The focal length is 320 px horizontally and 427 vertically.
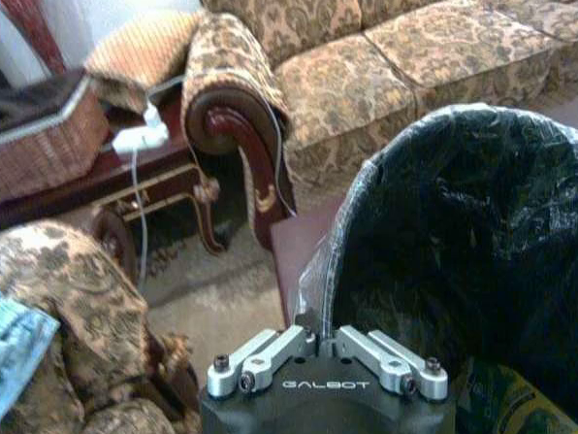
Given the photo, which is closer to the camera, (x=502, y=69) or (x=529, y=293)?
(x=529, y=293)

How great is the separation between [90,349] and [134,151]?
0.732 metres

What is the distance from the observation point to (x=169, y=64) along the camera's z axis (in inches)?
54.75

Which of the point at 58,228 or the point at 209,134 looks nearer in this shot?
the point at 58,228

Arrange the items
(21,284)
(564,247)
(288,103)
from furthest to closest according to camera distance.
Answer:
(288,103), (21,284), (564,247)

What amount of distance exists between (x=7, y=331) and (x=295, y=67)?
4.164 ft

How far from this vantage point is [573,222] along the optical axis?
241 mm

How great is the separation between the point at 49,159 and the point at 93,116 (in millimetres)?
210

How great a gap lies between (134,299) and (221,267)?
0.748 m

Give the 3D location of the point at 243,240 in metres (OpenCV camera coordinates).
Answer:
(-0.227, 0.087, 1.599)

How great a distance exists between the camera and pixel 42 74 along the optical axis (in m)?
1.786

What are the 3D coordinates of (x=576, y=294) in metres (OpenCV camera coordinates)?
(0.232, 0.047, 0.244)

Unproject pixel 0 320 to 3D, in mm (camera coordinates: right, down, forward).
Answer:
(-550, 149, 618)

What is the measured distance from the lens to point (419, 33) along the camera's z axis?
1.406m

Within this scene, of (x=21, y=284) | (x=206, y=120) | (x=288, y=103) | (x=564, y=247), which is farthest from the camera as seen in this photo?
(x=288, y=103)

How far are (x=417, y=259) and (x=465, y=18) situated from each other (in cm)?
144.3

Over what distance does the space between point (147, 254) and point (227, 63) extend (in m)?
0.935

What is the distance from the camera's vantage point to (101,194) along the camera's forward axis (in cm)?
127.8

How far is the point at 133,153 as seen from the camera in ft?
4.152

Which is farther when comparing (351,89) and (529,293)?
(351,89)

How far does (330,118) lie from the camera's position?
121.0 cm

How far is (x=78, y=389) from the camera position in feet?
2.342

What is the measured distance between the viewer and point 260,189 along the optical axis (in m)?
1.306
